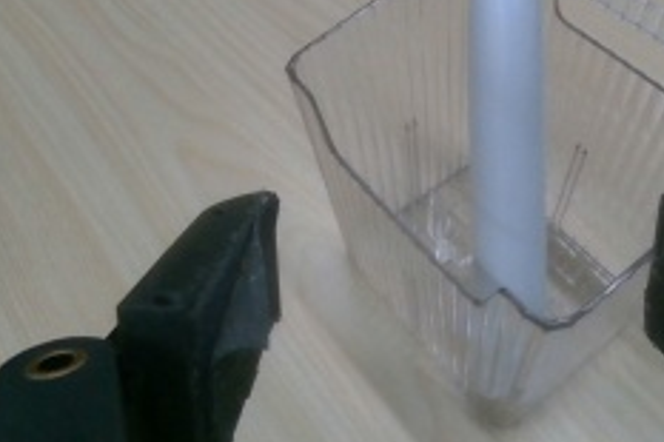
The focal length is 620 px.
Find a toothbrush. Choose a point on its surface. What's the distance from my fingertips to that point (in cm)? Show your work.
Where the fingertips would meet: at (455, 227), depth ≈ 11.2 cm
Toothbrush: at (505, 12), depth ≈ 18.5 cm
Ahead = object depth - fingertip depth = 18.5 - 11.2 = 7.3 cm
Right of the fingertips ≈ 2.1 cm
Down from the fingertips ≈ -6.0 cm
Total distance = √(ahead² + right² + down²) = √(7.3² + 2.1² + (-6.0)²) = 9.7 cm
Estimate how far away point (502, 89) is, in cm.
18.8
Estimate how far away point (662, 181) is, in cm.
20.5
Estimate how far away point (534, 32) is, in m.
0.188
